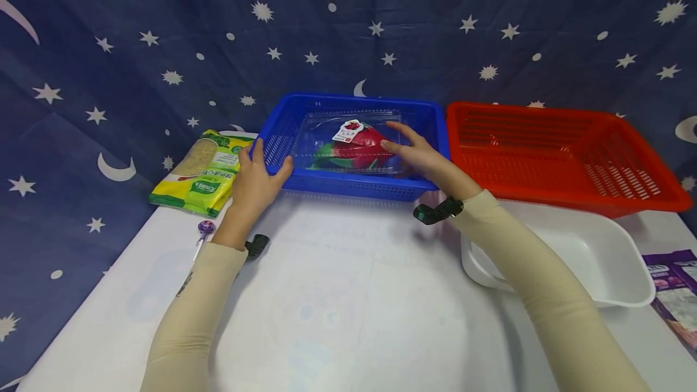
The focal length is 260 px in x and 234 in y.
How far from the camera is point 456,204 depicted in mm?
365

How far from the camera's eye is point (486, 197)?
33.6 centimetres

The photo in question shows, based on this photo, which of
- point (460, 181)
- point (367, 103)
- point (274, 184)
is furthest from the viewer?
point (367, 103)

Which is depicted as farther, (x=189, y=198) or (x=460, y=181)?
(x=189, y=198)

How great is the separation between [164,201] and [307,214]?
0.886 feet

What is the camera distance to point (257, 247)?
42.4cm

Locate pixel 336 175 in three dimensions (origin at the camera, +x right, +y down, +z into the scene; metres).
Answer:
(-0.024, -0.046, 0.512)

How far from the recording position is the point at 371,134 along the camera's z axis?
0.502m

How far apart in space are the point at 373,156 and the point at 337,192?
111mm

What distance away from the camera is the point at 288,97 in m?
0.567

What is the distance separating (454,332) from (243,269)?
1.116 ft

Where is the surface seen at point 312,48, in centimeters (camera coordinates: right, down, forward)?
(-6.9, -31.3, 49.6)

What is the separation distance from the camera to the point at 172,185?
1.637ft

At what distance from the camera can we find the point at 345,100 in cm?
58.4

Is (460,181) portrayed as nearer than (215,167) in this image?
Yes

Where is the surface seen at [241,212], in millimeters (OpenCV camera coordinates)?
(-155, 26, 377)

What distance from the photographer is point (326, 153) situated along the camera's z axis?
51.1 centimetres

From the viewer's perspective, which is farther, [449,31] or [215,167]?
[215,167]

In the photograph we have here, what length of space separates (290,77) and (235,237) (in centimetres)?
39.6

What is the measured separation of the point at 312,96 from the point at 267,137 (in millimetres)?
175

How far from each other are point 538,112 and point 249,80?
0.622 meters

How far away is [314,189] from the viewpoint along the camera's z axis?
0.538 metres

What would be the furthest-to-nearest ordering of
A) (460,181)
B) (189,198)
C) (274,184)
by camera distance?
(189,198), (274,184), (460,181)
